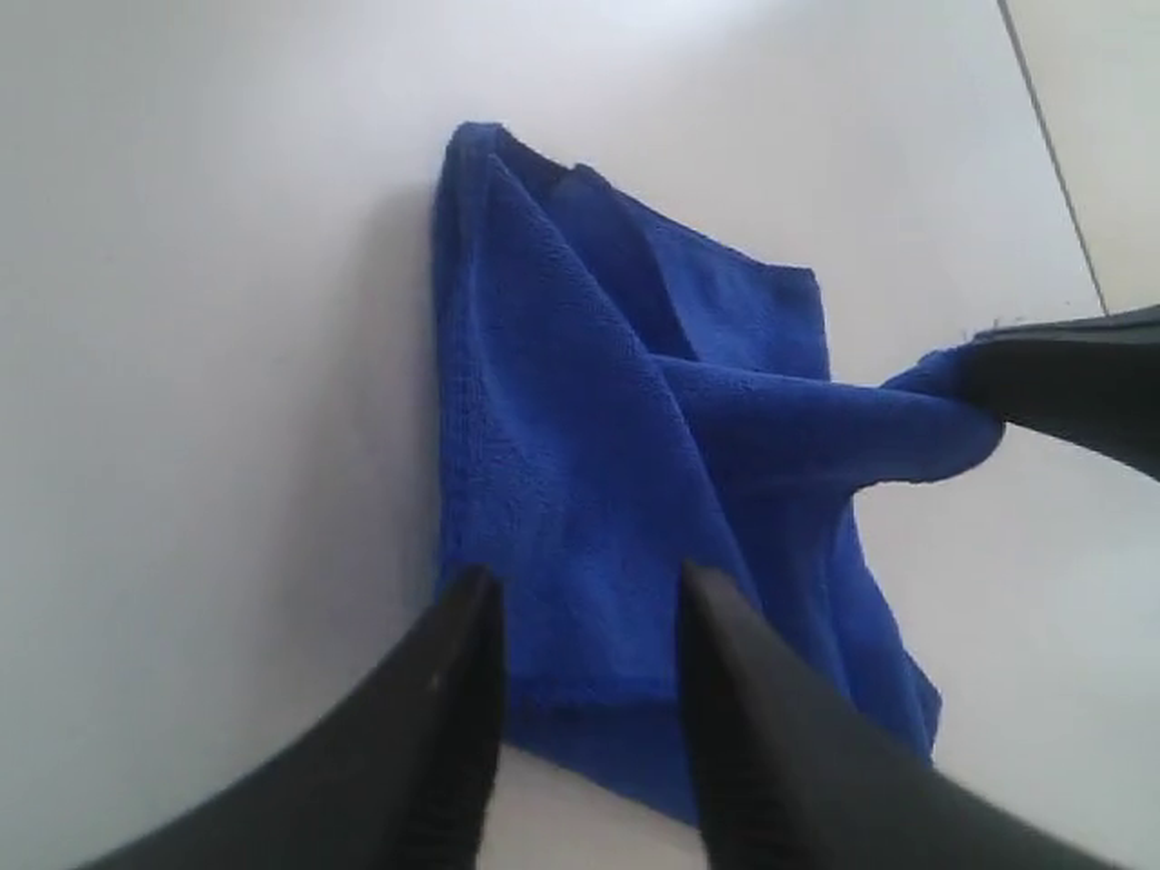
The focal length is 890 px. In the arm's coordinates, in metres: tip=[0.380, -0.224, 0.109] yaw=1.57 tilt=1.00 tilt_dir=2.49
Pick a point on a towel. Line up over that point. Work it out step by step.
Towel: at (646, 415)
Going straight down, the gripper lands at: (279, 671)
Error right in the picture ≈ 0.063 m
Error up in the picture ≈ 0.059 m
Picture right, in the arm's axes = (cos(yaw), sin(yaw)) = (cos(1.57), sin(1.57)) = (0.001, 1.000)
Picture up, in the arm's axes = (-sin(yaw), cos(yaw)) = (-1.000, 0.001)
Move = error right × picture right + error up × picture up = 0.063 × (0.001, 1.000) + 0.059 × (-1.000, 0.001) = (-0.059, 0.063) m
New position = tip + move = (0.380, -0.224) + (-0.059, 0.063) = (0.321, -0.161) m
Length of the move = √((-0.059)² + 0.063²) = 0.086 m
Lined up before moving (within 0.02 m)? 0.086 ≥ 0.02, so no
